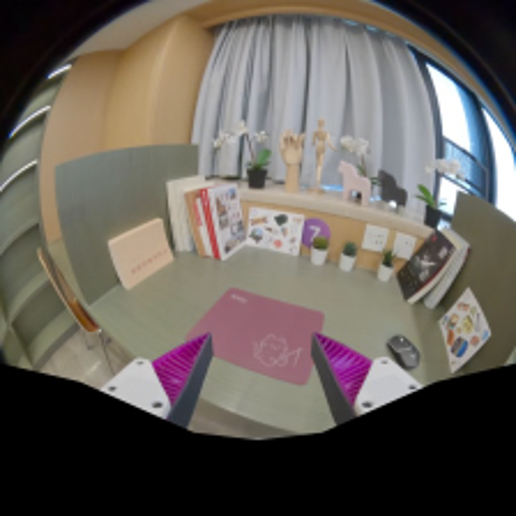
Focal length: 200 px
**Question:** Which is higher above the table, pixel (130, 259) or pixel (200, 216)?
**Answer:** Pixel (200, 216)

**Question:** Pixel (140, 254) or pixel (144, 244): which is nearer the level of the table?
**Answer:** Pixel (140, 254)

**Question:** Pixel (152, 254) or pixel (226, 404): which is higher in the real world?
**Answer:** Pixel (152, 254)

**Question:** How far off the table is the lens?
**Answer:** Approx. 0.333 m

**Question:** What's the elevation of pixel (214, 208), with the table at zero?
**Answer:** Approx. 0.177 m

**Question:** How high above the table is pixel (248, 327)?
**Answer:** Approx. 0.000 m

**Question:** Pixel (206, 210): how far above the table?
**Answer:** Approx. 0.170 m

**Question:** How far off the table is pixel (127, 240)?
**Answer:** Approx. 0.124 m

